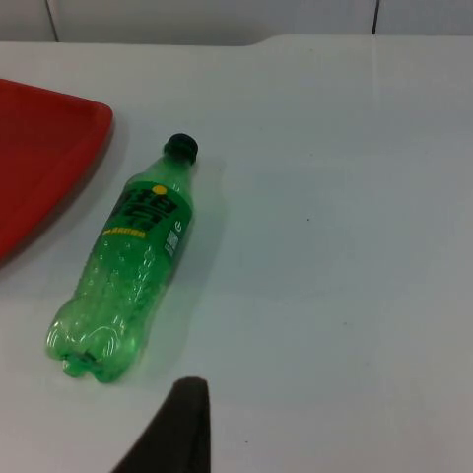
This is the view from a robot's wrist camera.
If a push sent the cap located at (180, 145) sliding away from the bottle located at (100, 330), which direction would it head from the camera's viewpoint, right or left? Right
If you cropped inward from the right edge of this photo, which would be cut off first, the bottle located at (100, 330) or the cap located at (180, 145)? The cap
